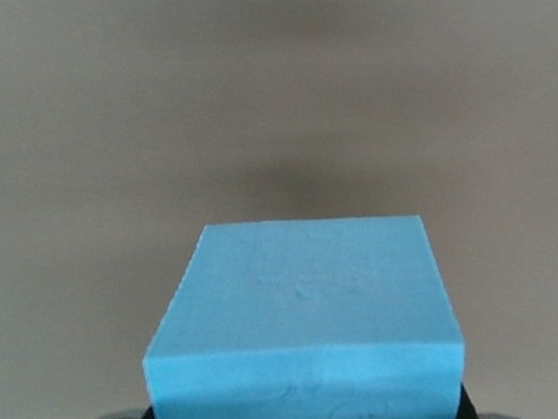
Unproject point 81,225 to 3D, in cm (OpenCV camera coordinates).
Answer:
(-10.9, 0.8, 33.5)

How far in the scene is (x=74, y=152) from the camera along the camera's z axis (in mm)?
313

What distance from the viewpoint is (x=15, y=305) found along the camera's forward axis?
0.364m

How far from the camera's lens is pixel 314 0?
0.876ft

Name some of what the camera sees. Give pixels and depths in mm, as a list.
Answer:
- blue block (307, 319): 119 mm

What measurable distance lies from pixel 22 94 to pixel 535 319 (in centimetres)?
32.7

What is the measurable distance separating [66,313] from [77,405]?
0.076m

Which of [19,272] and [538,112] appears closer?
[538,112]

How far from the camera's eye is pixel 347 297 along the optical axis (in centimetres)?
12.5

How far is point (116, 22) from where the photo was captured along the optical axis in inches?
10.93

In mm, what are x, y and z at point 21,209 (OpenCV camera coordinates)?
(-139, -1, 331)

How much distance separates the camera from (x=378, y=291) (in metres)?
0.127

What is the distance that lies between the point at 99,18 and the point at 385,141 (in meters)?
0.155

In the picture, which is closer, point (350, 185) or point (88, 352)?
point (350, 185)

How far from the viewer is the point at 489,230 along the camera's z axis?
1.071 feet

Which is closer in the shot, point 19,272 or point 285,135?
point 285,135

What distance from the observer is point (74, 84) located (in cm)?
29.4

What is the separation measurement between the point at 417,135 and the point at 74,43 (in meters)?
0.179
